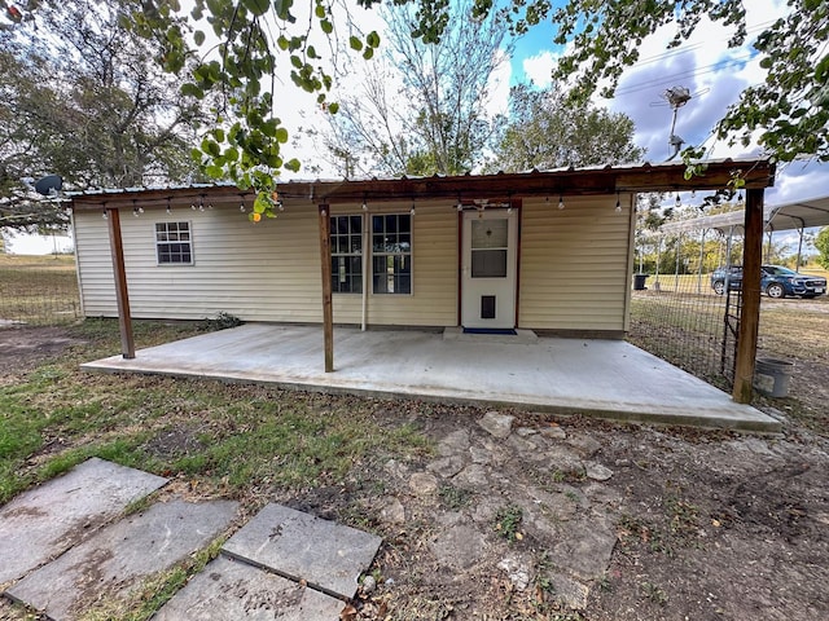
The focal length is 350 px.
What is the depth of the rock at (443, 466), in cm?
239.8
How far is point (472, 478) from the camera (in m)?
2.273
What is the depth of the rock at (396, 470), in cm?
236.7
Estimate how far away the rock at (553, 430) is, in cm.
281.2
